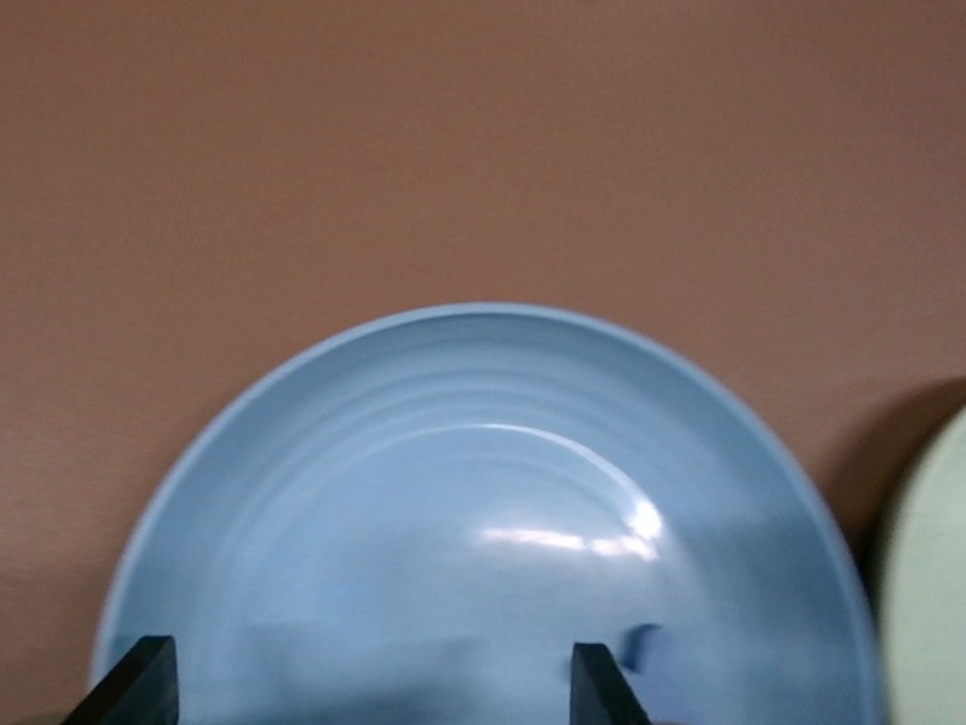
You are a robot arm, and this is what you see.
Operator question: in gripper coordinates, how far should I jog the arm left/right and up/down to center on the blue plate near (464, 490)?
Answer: 2.4 cm to the right; 3.9 cm up
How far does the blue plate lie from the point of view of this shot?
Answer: 19.1 cm
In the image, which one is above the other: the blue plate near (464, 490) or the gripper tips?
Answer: the blue plate near (464, 490)
